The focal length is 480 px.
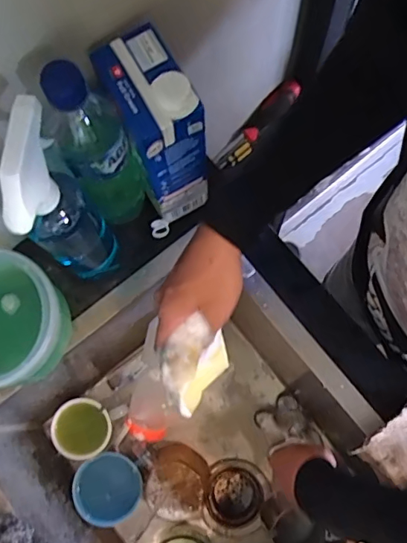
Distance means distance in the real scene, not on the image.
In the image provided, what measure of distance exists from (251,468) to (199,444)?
85 millimetres

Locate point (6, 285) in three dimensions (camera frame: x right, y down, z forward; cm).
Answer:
(-20.8, 1.8, 51.0)

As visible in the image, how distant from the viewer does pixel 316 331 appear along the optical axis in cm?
54.5

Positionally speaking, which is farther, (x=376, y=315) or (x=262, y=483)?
(x=262, y=483)

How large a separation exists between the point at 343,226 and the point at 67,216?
3.903 feet

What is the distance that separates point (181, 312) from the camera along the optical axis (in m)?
0.431

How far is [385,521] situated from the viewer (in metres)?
0.393

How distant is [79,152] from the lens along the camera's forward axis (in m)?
0.416

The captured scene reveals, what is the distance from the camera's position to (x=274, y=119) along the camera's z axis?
0.756 m

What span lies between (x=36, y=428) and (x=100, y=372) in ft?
0.393

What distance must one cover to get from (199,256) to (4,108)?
0.197 m

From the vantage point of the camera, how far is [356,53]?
39.9 cm

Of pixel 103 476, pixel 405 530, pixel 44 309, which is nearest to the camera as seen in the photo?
pixel 405 530

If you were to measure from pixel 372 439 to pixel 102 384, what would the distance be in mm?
395

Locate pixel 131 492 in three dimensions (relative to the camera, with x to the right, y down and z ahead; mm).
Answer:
(-99, 307, 633)

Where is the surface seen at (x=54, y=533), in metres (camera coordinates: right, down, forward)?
(-0.176, 0.311, 0.538)

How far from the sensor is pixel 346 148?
1.456ft

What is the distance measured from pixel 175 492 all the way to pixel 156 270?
0.286 meters

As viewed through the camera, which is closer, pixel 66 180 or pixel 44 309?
pixel 66 180

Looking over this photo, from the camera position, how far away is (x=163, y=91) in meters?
0.404

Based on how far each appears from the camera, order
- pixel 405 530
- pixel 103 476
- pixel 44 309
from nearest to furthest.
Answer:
pixel 405 530 → pixel 44 309 → pixel 103 476

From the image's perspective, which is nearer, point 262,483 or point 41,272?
point 41,272

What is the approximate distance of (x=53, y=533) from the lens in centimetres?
53.8
